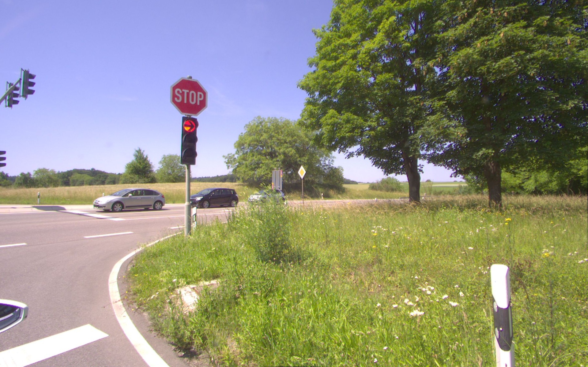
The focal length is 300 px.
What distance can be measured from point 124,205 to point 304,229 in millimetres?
15612

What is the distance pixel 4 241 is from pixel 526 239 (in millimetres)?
13760

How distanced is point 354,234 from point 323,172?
54579mm

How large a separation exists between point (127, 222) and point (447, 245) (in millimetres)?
13259

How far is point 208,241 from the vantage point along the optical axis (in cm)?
758

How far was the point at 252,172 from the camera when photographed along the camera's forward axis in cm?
4731

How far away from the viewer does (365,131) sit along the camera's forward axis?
14.0 meters

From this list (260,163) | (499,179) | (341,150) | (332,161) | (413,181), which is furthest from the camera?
(332,161)

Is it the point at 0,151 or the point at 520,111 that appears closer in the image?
the point at 520,111

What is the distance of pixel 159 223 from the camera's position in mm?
13538

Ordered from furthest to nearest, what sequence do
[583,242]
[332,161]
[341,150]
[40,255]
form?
[332,161]
[341,150]
[40,255]
[583,242]

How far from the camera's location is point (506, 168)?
50.2 feet

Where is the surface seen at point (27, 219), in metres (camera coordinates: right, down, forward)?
(-12.33, 1.34, 13.87)

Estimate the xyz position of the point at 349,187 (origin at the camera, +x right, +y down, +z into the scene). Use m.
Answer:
(12.11, -0.23, 65.54)

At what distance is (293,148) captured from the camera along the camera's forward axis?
5289 cm

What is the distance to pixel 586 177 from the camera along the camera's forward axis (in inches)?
1318

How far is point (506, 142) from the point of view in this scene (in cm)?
1068

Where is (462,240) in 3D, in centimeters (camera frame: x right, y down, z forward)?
(377, 111, 674)

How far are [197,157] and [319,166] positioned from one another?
57.5 metres

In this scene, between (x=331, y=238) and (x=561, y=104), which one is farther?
(x=561, y=104)

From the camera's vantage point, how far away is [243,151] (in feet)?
167

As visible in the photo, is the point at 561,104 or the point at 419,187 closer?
the point at 561,104

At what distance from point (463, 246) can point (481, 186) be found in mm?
39928
